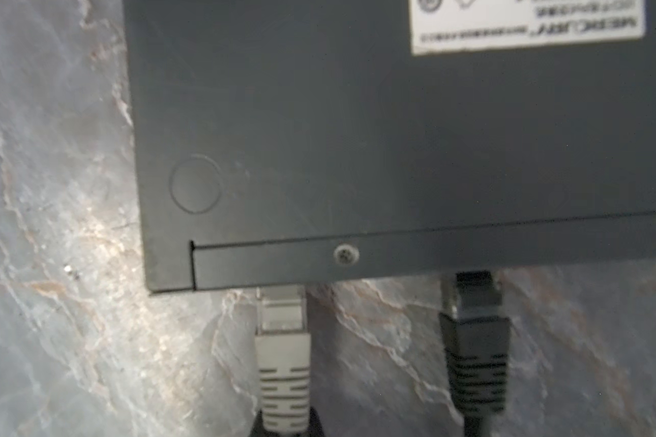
After rotating the image 360 degrees, is the black plug near column 475, row 319 on the left or right of the grey plug near column 281, row 341?
=> Right
Placing a thin print of this photo face up on a lightbox and looking down, which side would the black plug near column 475, row 319 appear on: right or left?
=> Right
